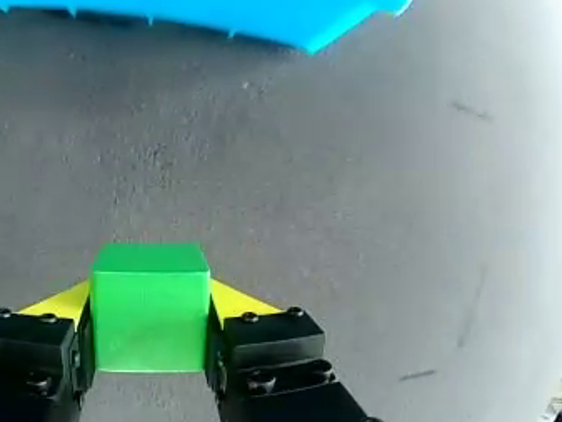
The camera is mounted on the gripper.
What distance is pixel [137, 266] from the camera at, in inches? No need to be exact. Its depth is about 3 in.
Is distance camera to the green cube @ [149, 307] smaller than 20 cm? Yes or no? yes
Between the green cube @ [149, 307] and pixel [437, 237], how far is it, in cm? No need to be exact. Around 16 cm.
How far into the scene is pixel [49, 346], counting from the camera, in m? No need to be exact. Around 0.06 m.
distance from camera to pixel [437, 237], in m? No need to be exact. It's roughly 0.19 m from the lens.
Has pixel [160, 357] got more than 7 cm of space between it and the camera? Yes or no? yes
